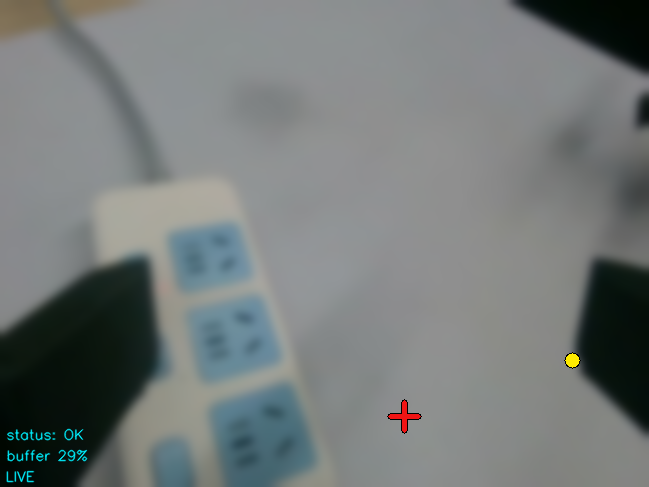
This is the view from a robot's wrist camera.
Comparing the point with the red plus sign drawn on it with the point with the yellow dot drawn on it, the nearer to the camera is the point with the red plus sign drawn on it.
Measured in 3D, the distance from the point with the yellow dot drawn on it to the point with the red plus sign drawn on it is 11.2 cm.
